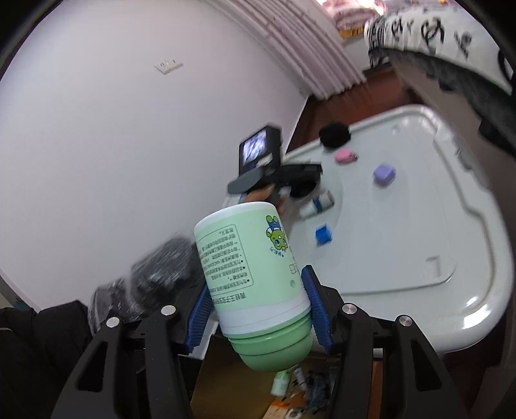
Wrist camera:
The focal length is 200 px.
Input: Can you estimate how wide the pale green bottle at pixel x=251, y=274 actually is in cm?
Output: 4.5
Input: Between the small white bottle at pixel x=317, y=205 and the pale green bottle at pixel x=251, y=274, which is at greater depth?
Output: small white bottle
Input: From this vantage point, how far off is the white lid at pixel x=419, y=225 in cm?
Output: 19.8
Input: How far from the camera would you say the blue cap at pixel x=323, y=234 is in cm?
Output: 30.4
